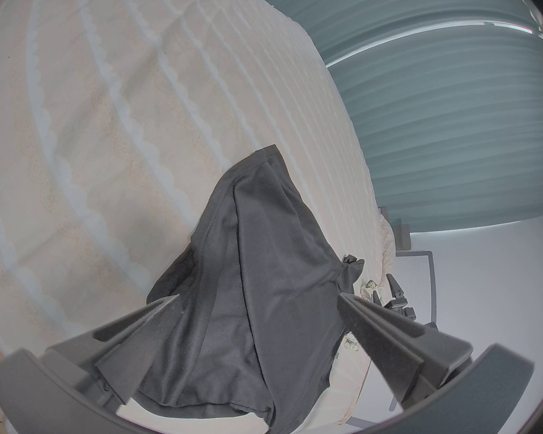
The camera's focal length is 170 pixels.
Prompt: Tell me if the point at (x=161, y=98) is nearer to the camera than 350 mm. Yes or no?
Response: Yes

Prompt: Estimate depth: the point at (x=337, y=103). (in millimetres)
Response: The z-distance from the camera to the point at (x=337, y=103) is 769 mm.

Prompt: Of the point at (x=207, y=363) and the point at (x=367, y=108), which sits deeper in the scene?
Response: Comparing the point at (x=207, y=363) with the point at (x=367, y=108), the object at greater depth is the point at (x=367, y=108).

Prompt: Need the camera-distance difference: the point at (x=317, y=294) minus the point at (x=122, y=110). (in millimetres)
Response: The front-to-back separation from the point at (x=122, y=110) back to the point at (x=317, y=294) is 231 mm.

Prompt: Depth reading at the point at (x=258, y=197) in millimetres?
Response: Along the camera's viewing axis, the point at (x=258, y=197) is 228 mm out.

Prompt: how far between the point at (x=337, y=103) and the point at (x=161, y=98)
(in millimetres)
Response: A straight line from the point at (x=337, y=103) to the point at (x=161, y=98) would be 912 mm long.

